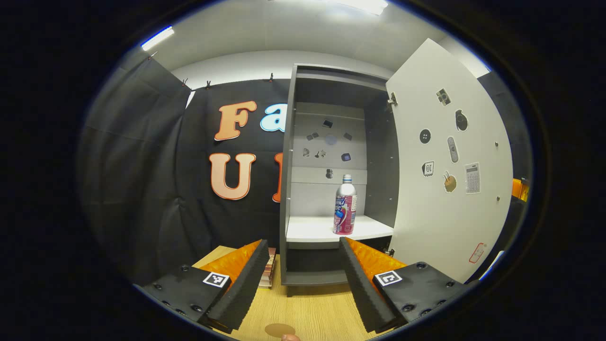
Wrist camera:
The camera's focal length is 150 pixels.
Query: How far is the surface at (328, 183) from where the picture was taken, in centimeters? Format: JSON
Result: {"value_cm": 67.5}
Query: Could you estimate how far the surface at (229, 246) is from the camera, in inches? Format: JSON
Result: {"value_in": 31.3}
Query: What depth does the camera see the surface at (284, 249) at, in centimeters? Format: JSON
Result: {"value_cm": 37.0}
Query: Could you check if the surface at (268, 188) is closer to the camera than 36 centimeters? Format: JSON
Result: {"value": false}
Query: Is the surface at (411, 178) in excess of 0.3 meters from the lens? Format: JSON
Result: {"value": true}
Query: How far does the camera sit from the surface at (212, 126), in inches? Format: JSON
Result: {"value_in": 33.5}
